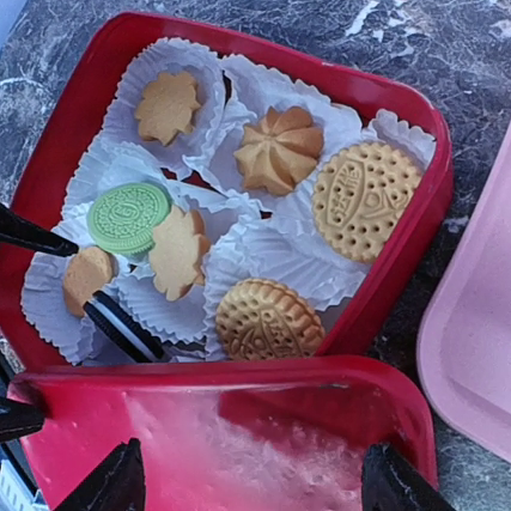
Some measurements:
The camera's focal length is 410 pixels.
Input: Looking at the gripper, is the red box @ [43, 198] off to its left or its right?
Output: Left.
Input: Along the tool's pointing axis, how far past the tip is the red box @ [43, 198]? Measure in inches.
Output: 5.7 inches.
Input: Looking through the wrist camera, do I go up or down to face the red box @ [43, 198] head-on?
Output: Up.
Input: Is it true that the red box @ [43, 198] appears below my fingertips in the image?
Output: No.
